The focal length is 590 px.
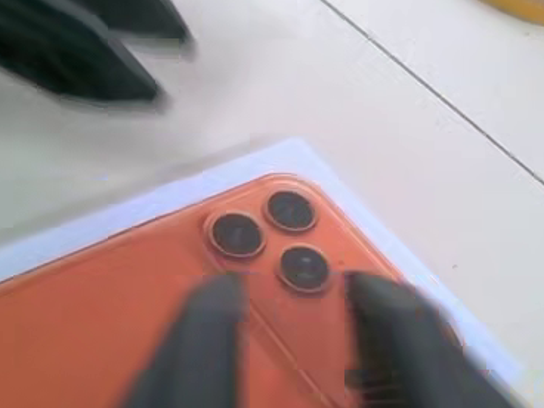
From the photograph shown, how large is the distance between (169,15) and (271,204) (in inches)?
3.10

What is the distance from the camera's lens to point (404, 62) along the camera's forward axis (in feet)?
0.952

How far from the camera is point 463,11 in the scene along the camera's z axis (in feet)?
1.122

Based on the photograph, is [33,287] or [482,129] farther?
[482,129]

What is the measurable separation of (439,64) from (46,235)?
21.2cm

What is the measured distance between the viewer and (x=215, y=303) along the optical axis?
3.18 inches

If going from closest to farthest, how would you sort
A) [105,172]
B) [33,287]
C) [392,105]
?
[33,287] < [105,172] < [392,105]

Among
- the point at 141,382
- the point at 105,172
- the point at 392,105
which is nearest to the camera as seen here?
the point at 141,382

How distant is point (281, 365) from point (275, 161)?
3.50 inches

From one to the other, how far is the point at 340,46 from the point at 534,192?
0.109 meters

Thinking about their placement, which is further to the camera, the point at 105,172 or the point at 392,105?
the point at 392,105

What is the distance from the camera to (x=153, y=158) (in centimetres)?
19.9

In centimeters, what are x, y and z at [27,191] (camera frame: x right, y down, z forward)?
(-7.5, -0.4, 17.5)

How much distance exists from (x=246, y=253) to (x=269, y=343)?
0.029m

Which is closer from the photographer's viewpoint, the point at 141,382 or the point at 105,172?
the point at 141,382

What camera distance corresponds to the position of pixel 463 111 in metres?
0.277

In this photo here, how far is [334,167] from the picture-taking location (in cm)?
22.5

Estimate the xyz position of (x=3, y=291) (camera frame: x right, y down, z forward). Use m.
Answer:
(-0.066, 0.022, 0.139)

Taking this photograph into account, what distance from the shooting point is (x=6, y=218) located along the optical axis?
168 mm

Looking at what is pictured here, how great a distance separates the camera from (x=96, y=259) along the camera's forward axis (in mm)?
153

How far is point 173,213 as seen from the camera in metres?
0.178

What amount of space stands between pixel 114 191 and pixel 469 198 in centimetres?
13.9

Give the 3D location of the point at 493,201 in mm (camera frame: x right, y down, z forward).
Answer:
(89, -1, 240)
